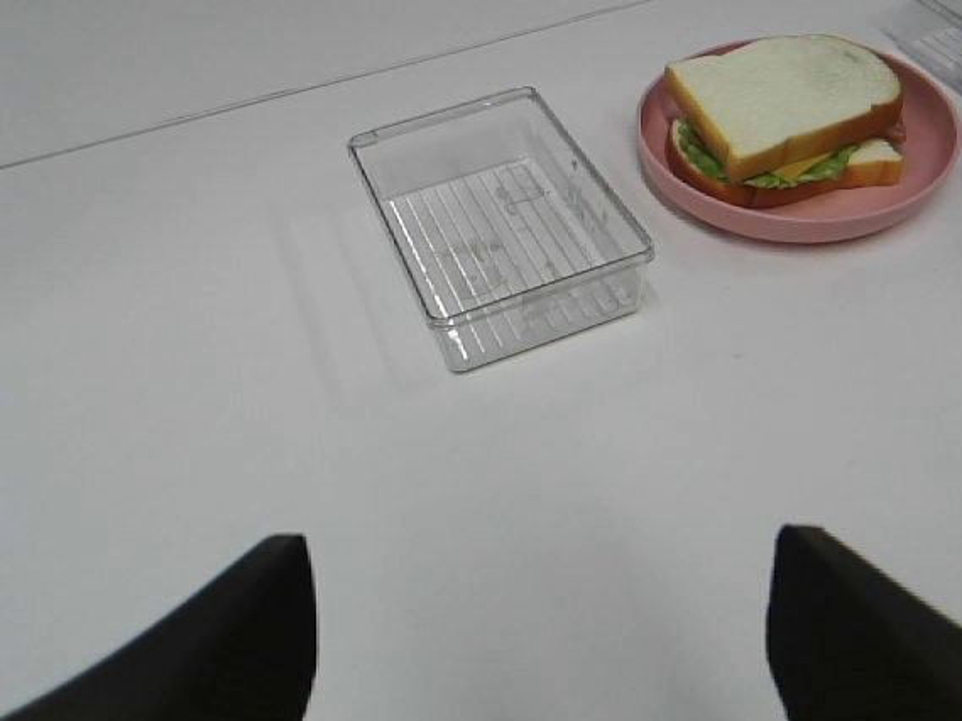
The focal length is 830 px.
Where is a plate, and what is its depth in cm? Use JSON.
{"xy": [851, 212], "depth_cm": 53.4}
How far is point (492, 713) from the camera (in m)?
0.350
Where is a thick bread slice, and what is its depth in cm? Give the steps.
Pixel: (771, 102)
Opposite edges: (694, 125), (885, 63)
Apparent size = sqrt((885 - 694)**2 + (125 - 63)**2) = 201 px
True size ~ 13.5 cm
Depth = focal length * true size / apparent size = 830 * 13.5 / 201 = 55.7 cm
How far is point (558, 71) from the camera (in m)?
0.673
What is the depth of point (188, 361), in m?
0.491
